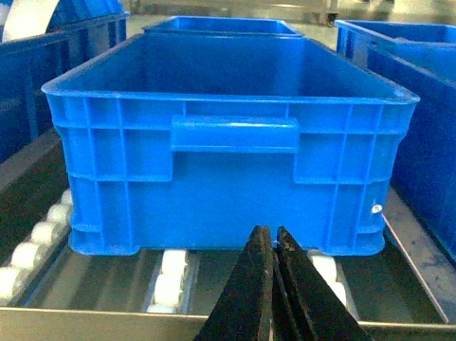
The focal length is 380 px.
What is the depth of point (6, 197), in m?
0.440
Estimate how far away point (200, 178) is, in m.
0.337
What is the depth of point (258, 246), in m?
0.088
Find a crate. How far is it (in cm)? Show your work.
Location: (171, 123)
Endpoints: (63, 143), (397, 143)
Span in the image = 397 - 63 = 334 px
Actual span ≈ 28.9 cm
Distance = focal length * actual span / span in the image = 380 * 28.9 / 334 = 32.9 cm
